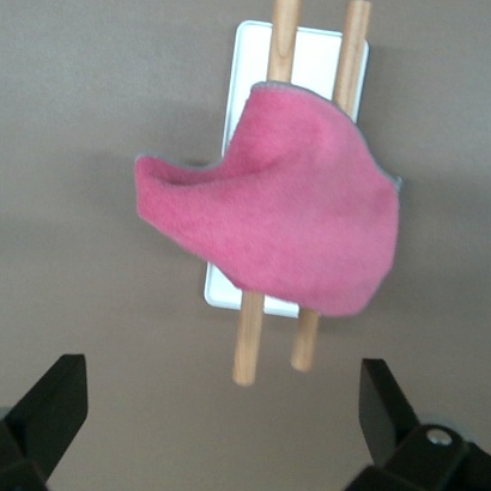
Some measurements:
Question: Give the horizontal offset in the image from the fingertips to the magenta cloth at (294, 214). Report lengths in m. No need to be exact.
Answer: right: 0.03

Question: how much left or right till im lined up with the white tray at (317, 47)
Report lengths in m. No need to be exact.
Answer: right: 0.06

Question: Please tell me how far I should go up or down in the gripper's own frame to center on the white tray at (317, 47). Report lengths in m. No need to be exact.
Answer: up: 0.17

Question: Vertical offset of the magenta cloth at (294, 214) w.r.t. gripper axis, end-effector frame. Report lengths in m. No need to be exact.
Answer: up: 0.05

